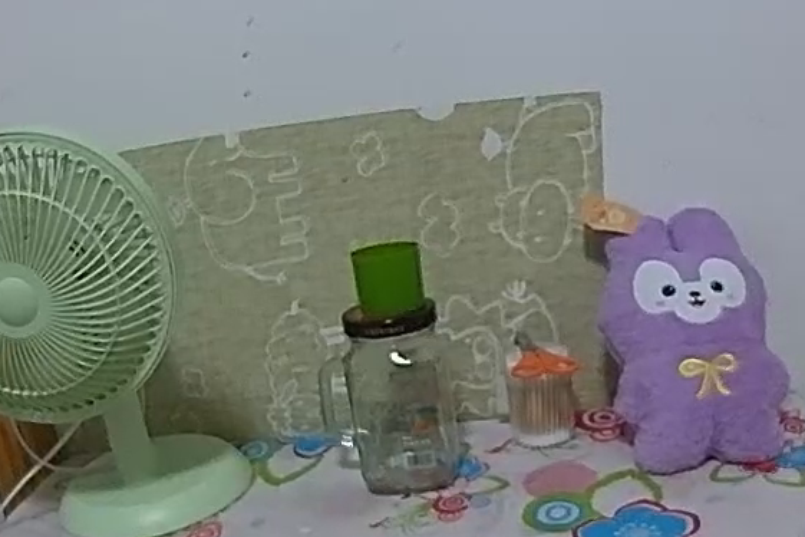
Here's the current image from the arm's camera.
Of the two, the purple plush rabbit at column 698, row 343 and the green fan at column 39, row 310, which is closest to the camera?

green fan

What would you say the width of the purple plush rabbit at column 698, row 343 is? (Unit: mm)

136

